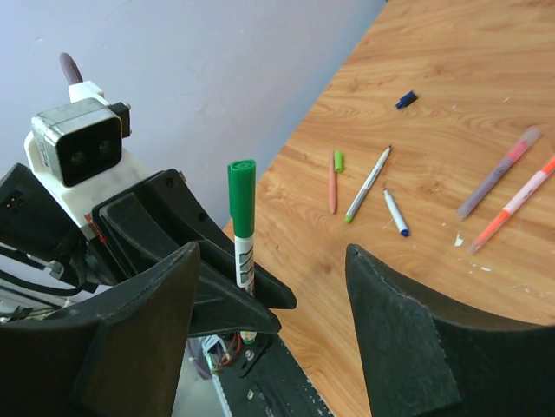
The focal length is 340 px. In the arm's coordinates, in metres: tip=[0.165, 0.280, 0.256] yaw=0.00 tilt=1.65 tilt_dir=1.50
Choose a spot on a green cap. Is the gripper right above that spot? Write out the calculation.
Green cap: pixel (241, 171)
Going straight down, the gripper lands at: (475, 392)
Offset right in the picture: about 0.011 m (as if seen from straight overhead; perspective puts the point's pixel left of the landing spot)
Offset up in the picture: about 0.024 m
Picture right, in the arm's axes = (cos(yaw), sin(yaw)) = (cos(0.00), sin(0.00)) = (1.000, 0.000)
Picture up, in the arm's axes = (-sin(yaw), cos(yaw)) = (0.000, 1.000)
Move = offset right * picture right + offset up * picture up = 0.011 * (1.000, 0.000) + 0.024 * (0.000, 1.000) = (0.011, 0.024) m
Goal = tip + move = (0.165, 0.280) + (0.011, 0.024) = (0.176, 0.304) m
Distance to move = sqrt(0.011^2 + 0.024^2) = 0.026 m
Lined up (within 0.02 m)? 0.026 >= 0.02, so no
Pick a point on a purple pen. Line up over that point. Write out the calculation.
Purple pen: pixel (532, 134)
Going straight down, the gripper lands at: (475, 392)
Offset right in the picture: about 0.155 m
Offset up in the picture: about 0.211 m
Picture right, in the arm's axes = (cos(yaw), sin(yaw)) = (cos(0.00), sin(0.00)) = (1.000, 0.000)
Picture up, in the arm's axes = (-sin(yaw), cos(yaw)) = (0.000, 1.000)
Move = offset right * picture right + offset up * picture up = 0.155 * (1.000, 0.000) + 0.211 * (0.000, 1.000) = (0.155, 0.211) m
Goal = tip + move = (0.165, 0.280) + (0.155, 0.211) = (0.320, 0.491) m
Distance to move = sqrt(0.155^2 + 0.211^2) = 0.262 m
Already lined up (within 0.02 m)? 0.262 >= 0.02, so no
